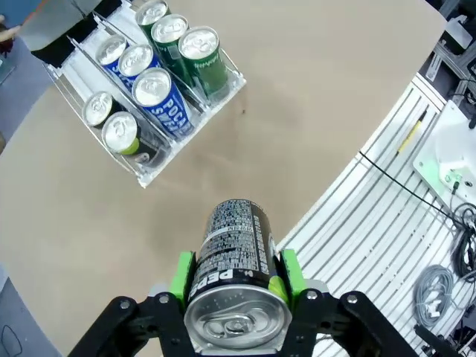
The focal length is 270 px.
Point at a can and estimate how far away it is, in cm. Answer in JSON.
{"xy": [156, 93], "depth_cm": 30.0}
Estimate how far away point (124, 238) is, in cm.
42.3
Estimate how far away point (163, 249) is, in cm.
41.5
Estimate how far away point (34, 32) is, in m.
0.435
